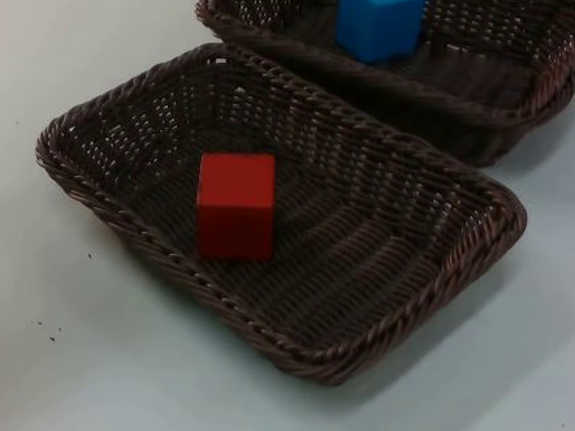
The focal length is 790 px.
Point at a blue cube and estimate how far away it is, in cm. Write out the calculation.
Pixel: (380, 12)
Edges: (337, 22), (420, 22)
Size in pixels = 420 - 337 = 83 px
True size ≈ 6.7 cm
Distance = focal length × true size / size in pixels = 790 × 6.7 / 83 = 63.8 cm
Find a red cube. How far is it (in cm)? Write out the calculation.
Pixel: (236, 194)
Edges: (236, 154), (236, 258)
Size in pixels = 258 - 154 = 104 px
True size ≈ 6.8 cm
Distance = focal length × true size / size in pixels = 790 × 6.8 / 104 = 51.7 cm
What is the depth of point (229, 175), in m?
0.51
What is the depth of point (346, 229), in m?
0.55
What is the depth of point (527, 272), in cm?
52.6
